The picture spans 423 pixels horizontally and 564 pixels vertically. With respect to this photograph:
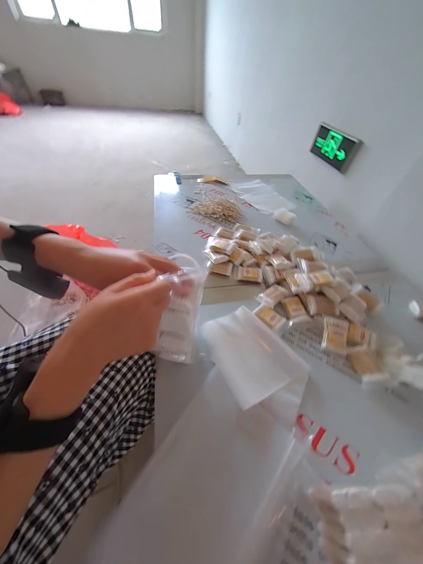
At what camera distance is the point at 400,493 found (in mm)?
261

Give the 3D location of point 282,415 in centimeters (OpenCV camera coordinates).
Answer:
(13.6, 25.5, 36.7)

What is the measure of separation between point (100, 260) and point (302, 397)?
0.447 metres

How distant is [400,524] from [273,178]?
1.241 meters

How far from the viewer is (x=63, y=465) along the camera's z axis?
0.259 m

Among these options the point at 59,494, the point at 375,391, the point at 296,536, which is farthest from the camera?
the point at 375,391

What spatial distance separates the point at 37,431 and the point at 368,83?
5.909 feet

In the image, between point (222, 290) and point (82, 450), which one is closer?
point (82, 450)

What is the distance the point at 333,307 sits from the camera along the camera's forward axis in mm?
489

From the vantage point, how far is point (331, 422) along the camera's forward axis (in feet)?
1.216

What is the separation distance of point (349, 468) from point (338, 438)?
0.131ft

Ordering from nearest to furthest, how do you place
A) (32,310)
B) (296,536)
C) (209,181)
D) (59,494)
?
(59,494)
(296,536)
(32,310)
(209,181)

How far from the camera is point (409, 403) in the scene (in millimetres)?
399

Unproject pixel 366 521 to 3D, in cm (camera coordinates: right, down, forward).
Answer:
(19.4, 29.9, 24.1)

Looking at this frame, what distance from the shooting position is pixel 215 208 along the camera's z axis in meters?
0.797

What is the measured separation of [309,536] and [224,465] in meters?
0.142

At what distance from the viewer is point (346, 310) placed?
498 mm

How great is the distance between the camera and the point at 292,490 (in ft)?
0.994

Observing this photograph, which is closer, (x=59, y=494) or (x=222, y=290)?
(x=59, y=494)

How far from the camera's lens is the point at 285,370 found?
41.5 cm

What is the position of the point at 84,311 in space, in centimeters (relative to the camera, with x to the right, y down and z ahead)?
(-12.8, 3.0, 19.4)

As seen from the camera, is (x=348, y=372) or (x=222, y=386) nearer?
(x=222, y=386)

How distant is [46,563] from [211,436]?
250 millimetres
